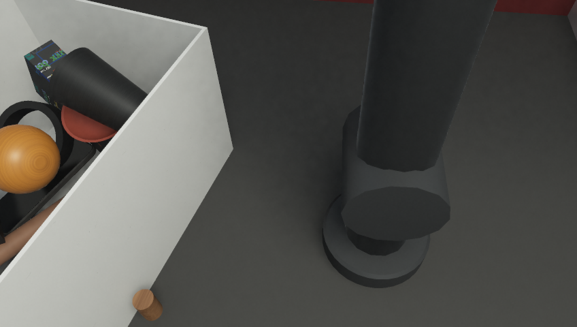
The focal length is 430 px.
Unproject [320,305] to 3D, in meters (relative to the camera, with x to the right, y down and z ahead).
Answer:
(0.039, 0.170, 0.518)

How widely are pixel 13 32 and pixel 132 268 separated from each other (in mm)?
375

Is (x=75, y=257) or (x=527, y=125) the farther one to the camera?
(x=527, y=125)

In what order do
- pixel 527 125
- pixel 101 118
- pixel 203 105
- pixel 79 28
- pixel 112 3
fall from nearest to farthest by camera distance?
pixel 101 118 < pixel 203 105 < pixel 79 28 < pixel 527 125 < pixel 112 3

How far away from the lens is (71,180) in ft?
2.090

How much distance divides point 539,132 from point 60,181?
0.695m

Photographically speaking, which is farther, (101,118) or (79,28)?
(79,28)

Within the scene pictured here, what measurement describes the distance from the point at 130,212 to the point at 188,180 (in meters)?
0.116

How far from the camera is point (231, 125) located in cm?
69.8

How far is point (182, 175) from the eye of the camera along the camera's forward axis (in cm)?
53.5

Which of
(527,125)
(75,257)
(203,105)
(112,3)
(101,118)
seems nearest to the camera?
(75,257)

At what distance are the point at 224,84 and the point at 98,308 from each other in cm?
43.3

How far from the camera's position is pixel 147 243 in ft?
1.644

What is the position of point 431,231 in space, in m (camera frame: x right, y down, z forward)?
(0.141, 0.067, 0.427)

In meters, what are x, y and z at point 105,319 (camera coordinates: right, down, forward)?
(-0.195, 0.167, 0.462)

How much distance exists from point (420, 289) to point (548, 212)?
216 millimetres

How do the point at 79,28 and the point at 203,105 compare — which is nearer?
the point at 203,105

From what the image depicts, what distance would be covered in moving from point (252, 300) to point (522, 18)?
0.739m

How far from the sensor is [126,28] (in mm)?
538

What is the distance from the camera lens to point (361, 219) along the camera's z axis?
421 mm

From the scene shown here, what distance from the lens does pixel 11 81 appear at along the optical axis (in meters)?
0.611

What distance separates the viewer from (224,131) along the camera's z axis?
2.022ft

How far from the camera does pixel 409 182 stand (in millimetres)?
373
